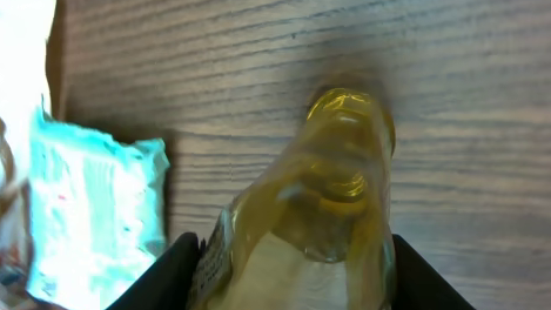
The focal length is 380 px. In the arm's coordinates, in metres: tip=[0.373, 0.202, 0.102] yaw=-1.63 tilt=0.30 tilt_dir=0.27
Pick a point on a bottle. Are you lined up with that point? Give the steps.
Bottle: at (297, 264)
Going straight down, the gripper lands at: (324, 150)
Offset right in the image ~ 0.002 m
Offset up in the image ~ 0.014 m, after correcting for the viewing angle (in raw pixels, the point is below the landing spot)
Image right, in the arm's axes = (cos(yaw), sin(yaw)) = (cos(-1.63), sin(-1.63)) = (-0.059, -0.998)
Image up, in the arm's axes = (-sin(yaw), cos(yaw)) = (0.998, -0.059)
Move = offset right * image right + offset up * image up = 0.002 * (-0.059, -0.998) + 0.014 * (0.998, -0.059) = (0.014, -0.003) m
Goal = tip + move = (0.373, 0.202) + (0.014, -0.003) = (0.387, 0.199) m
Length of the move = sqrt(0.014**2 + (-0.003)**2) = 0.014 m
Lined up (within 0.02 m)? 0.014 < 0.02, so yes
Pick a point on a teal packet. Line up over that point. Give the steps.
Teal packet: at (96, 175)
Going straight down, the gripper lands at: (324, 150)
Offset right in the image ~ -0.110 m
Offset up in the image ~ -0.009 m
Image right, in the arm's axes = (cos(yaw), sin(yaw)) = (cos(-1.63), sin(-1.63)) = (-0.059, -0.998)
Image up, in the arm's axes = (-sin(yaw), cos(yaw)) = (0.998, -0.059)
Move = offset right * image right + offset up * image up = -0.110 * (-0.059, -0.998) + (-0.009) * (0.998, -0.059) = (-0.002, 0.110) m
Goal = tip + move = (0.373, 0.202) + (-0.002, 0.110) = (0.371, 0.312) m
Length of the move = sqrt((-0.002)**2 + 0.110**2) = 0.110 m
Lined up to begin with (within 0.02 m)? 0.110 >= 0.02, so no
